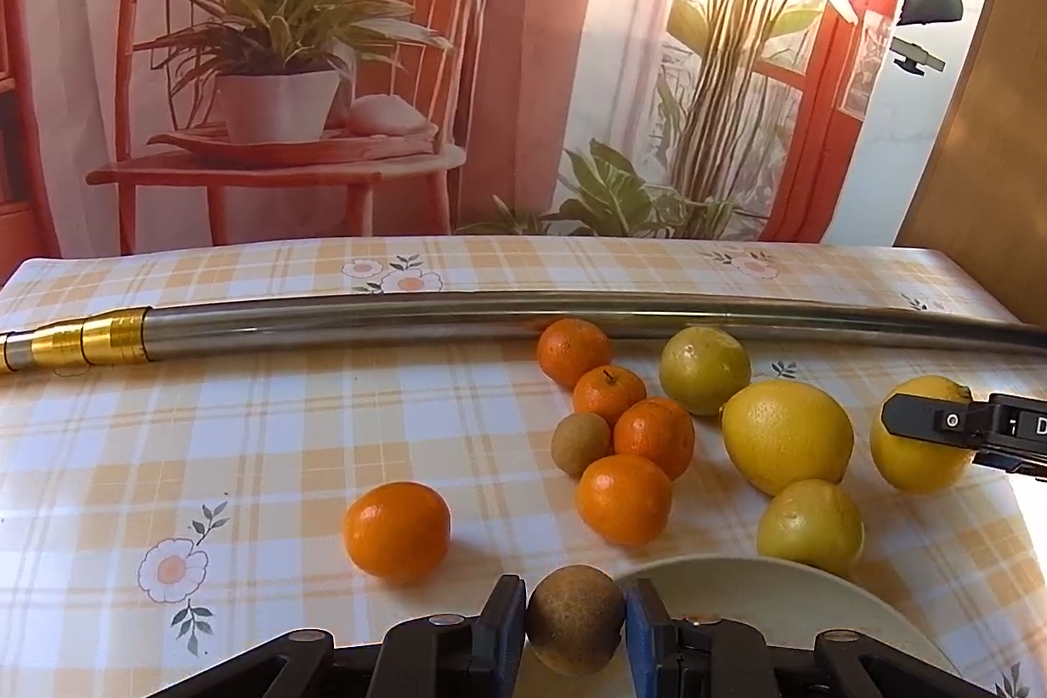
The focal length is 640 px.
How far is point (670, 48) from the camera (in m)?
0.61
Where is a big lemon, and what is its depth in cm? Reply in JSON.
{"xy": [787, 438], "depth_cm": 26.3}
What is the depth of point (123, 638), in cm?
18.4
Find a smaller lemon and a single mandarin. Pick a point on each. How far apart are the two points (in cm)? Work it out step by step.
Smaller lemon: at (811, 527), depth ≈ 23.3 cm
Single mandarin: at (396, 530), depth ≈ 21.3 cm
Difference in the image plane ≈ 15.4 cm
Depth difference = 23.3 - 21.3 = 2.0 cm
Total distance = √(difference in the image plane² + depth difference²) = √(15.4² + 2.0²) = 15.5 cm
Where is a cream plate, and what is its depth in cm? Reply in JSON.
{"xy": [787, 589], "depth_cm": 22.7}
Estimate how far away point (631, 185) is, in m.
0.73
